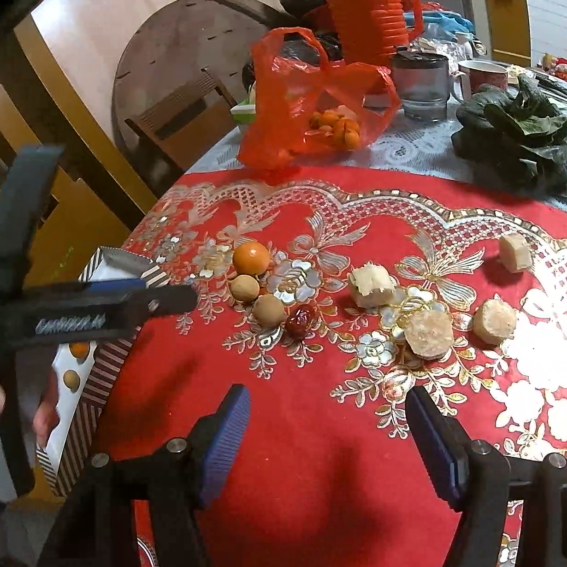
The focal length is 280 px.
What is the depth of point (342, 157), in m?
0.330
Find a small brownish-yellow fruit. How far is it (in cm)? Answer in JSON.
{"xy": [245, 289], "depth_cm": 23.1}
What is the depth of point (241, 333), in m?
0.231
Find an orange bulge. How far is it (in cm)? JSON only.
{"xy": [251, 260], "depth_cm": 23.4}
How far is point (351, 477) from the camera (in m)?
0.157
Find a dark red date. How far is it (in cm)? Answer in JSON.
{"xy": [299, 322], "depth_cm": 20.1}
